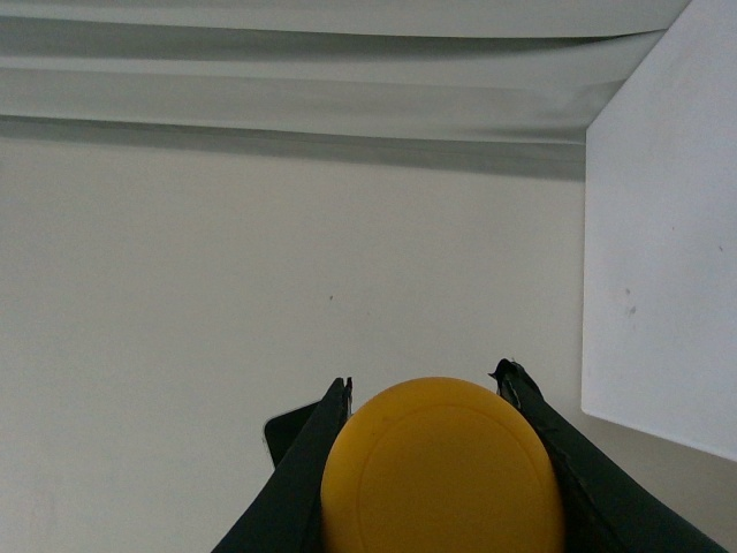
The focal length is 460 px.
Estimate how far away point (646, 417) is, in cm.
55.1
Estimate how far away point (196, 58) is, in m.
0.604
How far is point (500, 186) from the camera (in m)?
0.801
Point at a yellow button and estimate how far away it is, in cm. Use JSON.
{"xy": [435, 467], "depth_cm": 6.8}
